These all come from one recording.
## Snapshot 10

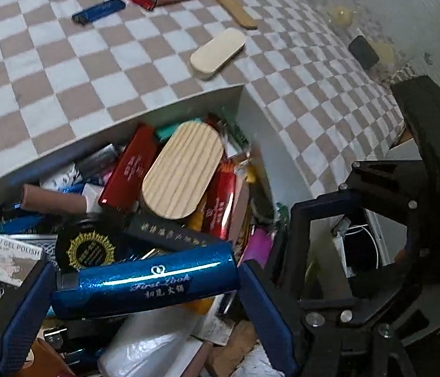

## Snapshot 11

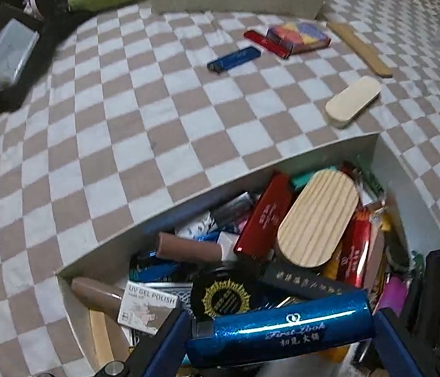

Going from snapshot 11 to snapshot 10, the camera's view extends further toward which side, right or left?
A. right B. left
A
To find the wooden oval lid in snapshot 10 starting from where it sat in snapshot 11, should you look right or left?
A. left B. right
A
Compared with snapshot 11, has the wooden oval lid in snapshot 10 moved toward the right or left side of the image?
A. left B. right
A
